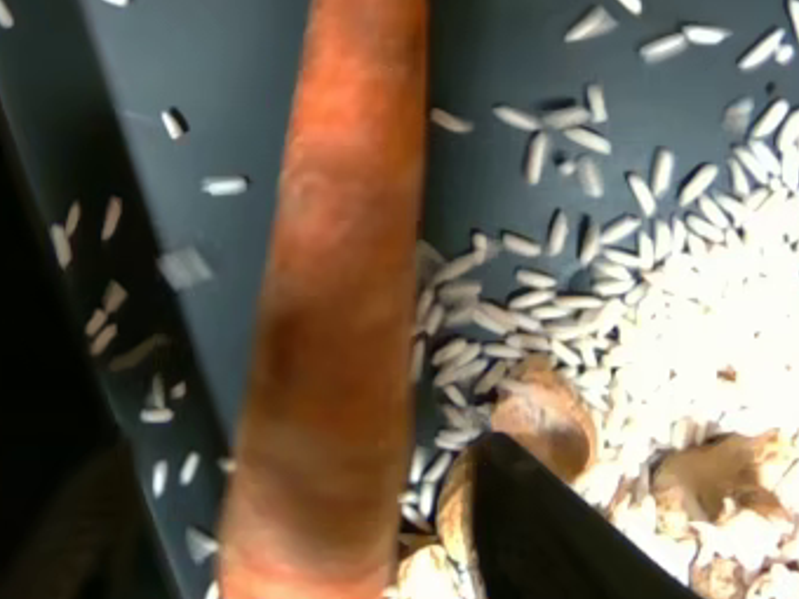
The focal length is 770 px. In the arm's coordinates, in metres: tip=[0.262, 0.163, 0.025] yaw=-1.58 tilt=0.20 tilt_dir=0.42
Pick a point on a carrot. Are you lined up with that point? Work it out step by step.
Carrot: at (339, 217)
Spot straight below the gripper: (303, 430)
Offset right in the picture ≈ 0.005 m
Offset up in the picture ≈ 0.029 m
Picture right, in the arm's axes = (cos(yaw), sin(yaw)) = (cos(-1.58), sin(-1.58)) = (-0.009, -1.000)
Picture up, in the arm's axes = (-sin(yaw), cos(yaw)) = (1.000, -0.009)
Move = offset right × picture right + offset up × picture up = 0.005 × (-0.009, -1.000) + 0.029 × (1.000, -0.009) = (0.029, -0.005) m
Target = tip + move = (0.262, 0.163) + (0.029, -0.005) = (0.291, 0.158) m
Length of the move = √(0.029² + (-0.005)²) = 0.029 m
Lined up (within 0.02 m)? 0.029 ≥ 0.02, so no
